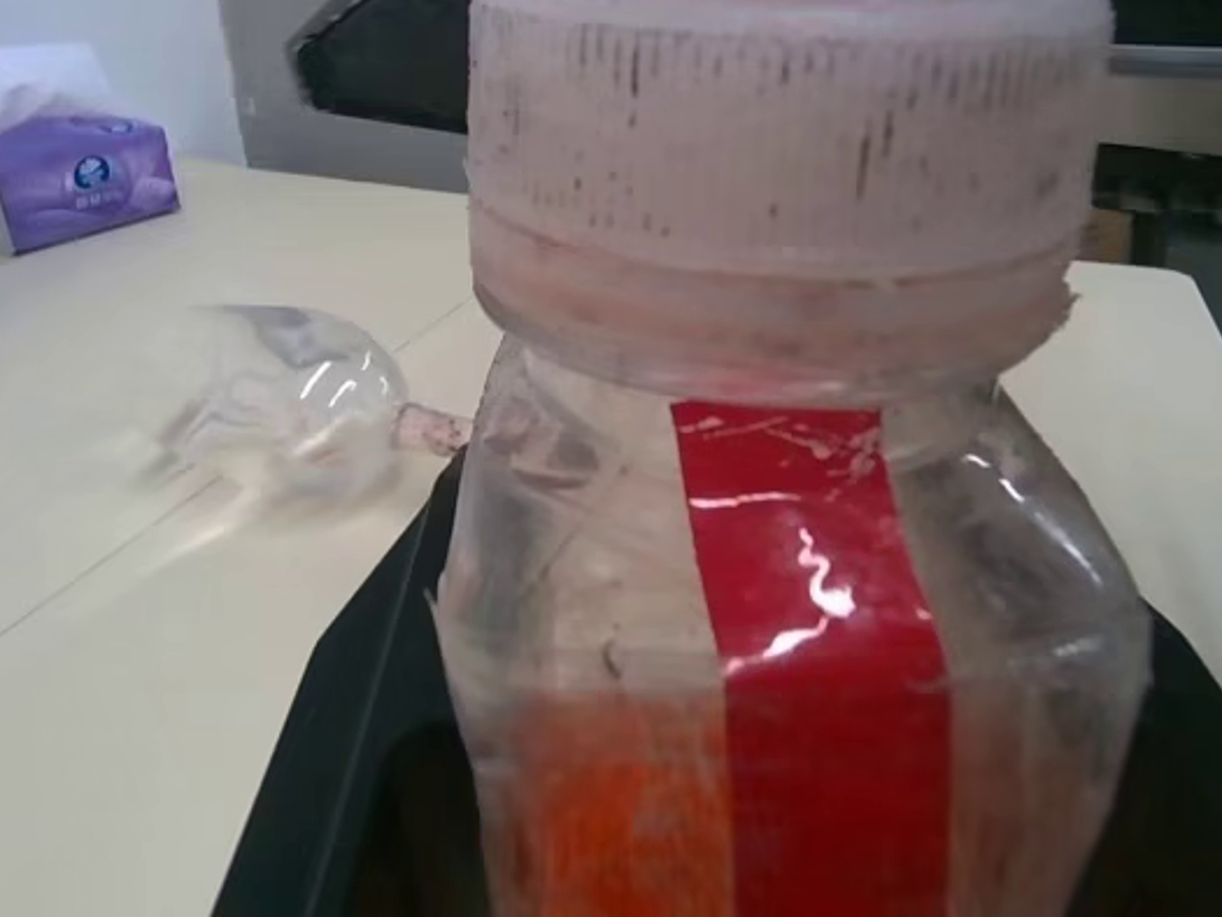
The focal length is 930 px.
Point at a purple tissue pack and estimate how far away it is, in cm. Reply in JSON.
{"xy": [70, 178], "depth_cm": 61.1}
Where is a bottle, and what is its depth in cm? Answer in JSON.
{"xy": [790, 475], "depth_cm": 5.9}
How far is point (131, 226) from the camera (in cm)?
65.1
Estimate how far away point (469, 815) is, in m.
0.061
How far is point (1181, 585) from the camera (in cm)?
28.8
